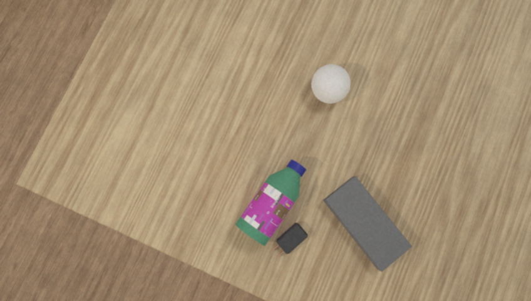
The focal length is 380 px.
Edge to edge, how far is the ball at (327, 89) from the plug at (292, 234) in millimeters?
Approx. 201mm
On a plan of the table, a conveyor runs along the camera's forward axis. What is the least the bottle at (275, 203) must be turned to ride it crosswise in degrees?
Approx. 55°
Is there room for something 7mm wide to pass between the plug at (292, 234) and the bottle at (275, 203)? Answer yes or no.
Yes
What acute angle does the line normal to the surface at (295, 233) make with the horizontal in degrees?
Approx. 90°
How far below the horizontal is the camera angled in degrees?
Approx. 82°
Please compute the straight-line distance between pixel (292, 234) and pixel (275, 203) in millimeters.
Approx. 68mm
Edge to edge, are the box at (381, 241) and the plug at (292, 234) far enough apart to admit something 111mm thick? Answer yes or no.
No
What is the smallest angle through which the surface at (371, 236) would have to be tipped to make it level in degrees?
Approx. 0°
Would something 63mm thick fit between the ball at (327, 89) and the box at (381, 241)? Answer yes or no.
Yes
